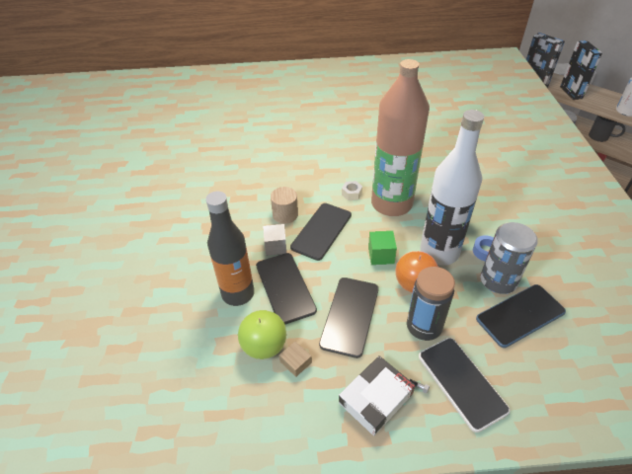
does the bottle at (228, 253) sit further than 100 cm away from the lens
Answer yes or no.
No.

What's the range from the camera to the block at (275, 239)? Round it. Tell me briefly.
92 cm or so.

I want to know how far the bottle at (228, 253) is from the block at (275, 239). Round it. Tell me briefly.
approx 17 cm

